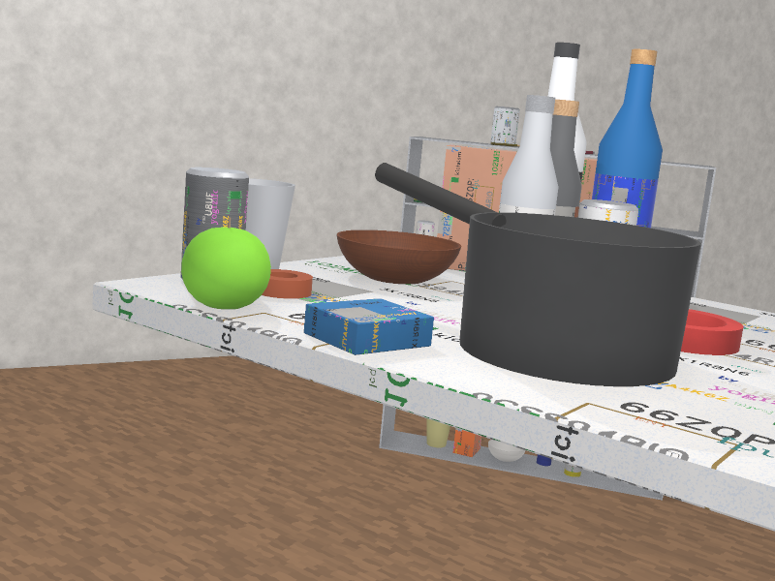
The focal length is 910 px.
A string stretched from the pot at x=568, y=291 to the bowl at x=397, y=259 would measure 35.2 cm.
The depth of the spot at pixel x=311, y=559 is 208.0 cm.
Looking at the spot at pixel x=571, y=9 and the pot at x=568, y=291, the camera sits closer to the pot at x=568, y=291.
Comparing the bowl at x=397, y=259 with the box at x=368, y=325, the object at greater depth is the bowl.
